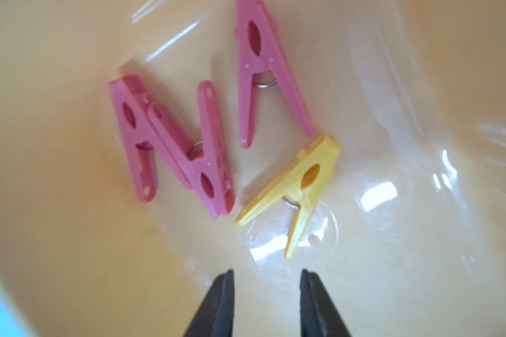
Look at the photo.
<question>Tell me which way, left or right, the TCP should go for the yellow clothespin at x=299, y=182.</question>
<answer>Right.</answer>
<question>fingers -> the red clothespin at x=262, y=56: lateral, vertical, depth, in centimeters? A rough figure will do. Write numbers in words.</question>
<answer>Left: zero centimetres / up: seven centimetres / forward: four centimetres.</answer>
<question>Report the distance the yellow clothespin at x=299, y=182 lies ahead of the fingertips along the gripper's heading. I need it in centimeters. A rough figure will do. Write numbers in words.</question>
<answer>Three centimetres.</answer>
